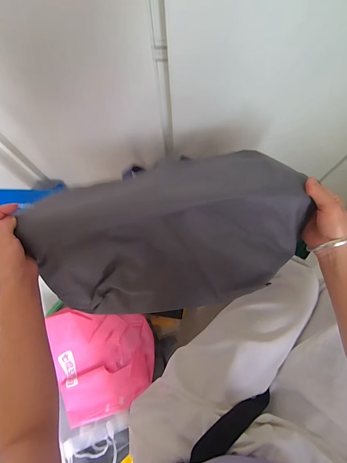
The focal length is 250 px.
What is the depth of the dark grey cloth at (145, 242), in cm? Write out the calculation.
Opposite edges: (24, 250), (314, 210)
Real span ≈ 44.8 cm
Span in the image = √((314 - 24)² + (250 - 210)²) = 293 px
Depth = focal length · real span / span in the image = 250 · 44.8 / 293 = 38.2 cm
